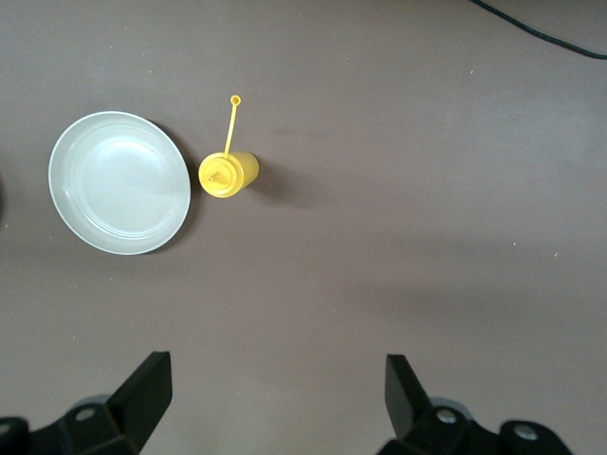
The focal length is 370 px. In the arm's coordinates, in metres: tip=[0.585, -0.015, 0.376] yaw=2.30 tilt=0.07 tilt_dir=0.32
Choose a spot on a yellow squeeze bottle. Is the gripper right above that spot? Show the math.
Yellow squeeze bottle: at (224, 172)
Where the gripper would land: (303, 223)
Offset right in the picture: about -0.076 m
Offset up in the picture: about 0.077 m
Picture right, in the arm's axes = (cos(yaw), sin(yaw)) = (cos(2.30), sin(2.30)) = (-0.666, 0.746)
Picture up, in the arm's axes = (-sin(yaw), cos(yaw)) = (-0.746, -0.666)
Move = offset right * picture right + offset up * picture up = -0.076 * (-0.666, 0.746) + 0.077 * (-0.746, -0.666) = (-0.007, -0.108) m
New position = tip + move = (0.585, -0.015) + (-0.007, -0.108) = (0.578, -0.123) m
Length of the move = sqrt((-0.007)^2 + (-0.108)^2) = 0.108 m
Lined up (within 0.02 m)? 0.108 >= 0.02, so no
